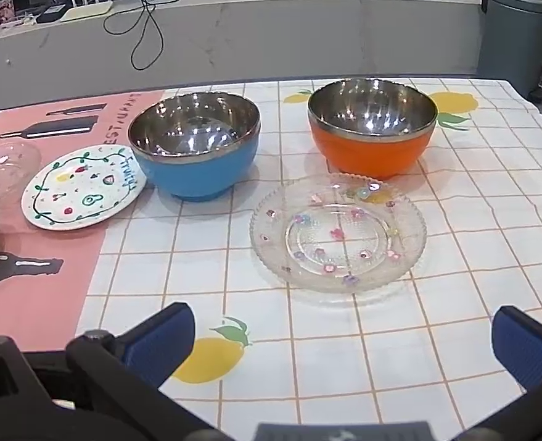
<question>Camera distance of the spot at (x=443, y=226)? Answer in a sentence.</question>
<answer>The spot at (x=443, y=226) sits 16 inches from the camera.</answer>
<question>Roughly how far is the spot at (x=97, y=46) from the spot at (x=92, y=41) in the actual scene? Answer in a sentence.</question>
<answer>Going straight from the spot at (x=97, y=46) to the spot at (x=92, y=41) covers 1 inch.</answer>
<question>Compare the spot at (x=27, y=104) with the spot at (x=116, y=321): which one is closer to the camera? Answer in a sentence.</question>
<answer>Of the spot at (x=27, y=104) and the spot at (x=116, y=321), the shallower in depth is the spot at (x=116, y=321).</answer>
